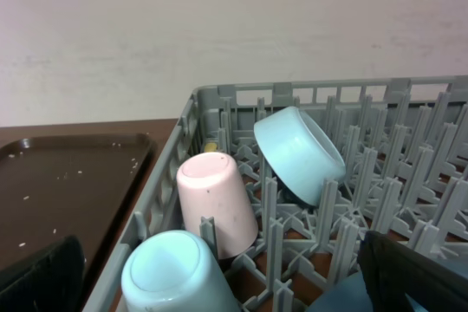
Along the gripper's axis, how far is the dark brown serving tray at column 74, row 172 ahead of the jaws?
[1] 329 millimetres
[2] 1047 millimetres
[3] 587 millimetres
[1]
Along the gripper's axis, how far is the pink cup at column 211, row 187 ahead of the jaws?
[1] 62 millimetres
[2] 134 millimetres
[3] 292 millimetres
[2]
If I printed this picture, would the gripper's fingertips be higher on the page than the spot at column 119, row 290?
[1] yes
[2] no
[1]
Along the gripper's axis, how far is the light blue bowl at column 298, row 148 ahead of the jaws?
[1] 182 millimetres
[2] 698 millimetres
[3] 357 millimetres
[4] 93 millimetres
[1]
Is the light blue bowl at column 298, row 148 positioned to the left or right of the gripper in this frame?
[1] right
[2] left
[1]
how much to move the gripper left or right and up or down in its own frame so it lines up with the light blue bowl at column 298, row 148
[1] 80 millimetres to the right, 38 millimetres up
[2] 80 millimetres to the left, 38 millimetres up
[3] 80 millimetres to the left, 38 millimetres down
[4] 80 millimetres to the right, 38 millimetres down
[4]
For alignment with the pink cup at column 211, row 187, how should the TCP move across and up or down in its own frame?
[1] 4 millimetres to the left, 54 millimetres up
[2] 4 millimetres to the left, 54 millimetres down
[2]
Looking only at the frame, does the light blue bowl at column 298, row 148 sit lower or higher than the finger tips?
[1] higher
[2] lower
[1]
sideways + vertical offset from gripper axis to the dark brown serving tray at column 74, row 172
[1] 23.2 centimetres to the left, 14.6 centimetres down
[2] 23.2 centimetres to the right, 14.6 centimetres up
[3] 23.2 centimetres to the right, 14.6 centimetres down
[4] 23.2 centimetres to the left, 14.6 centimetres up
[1]
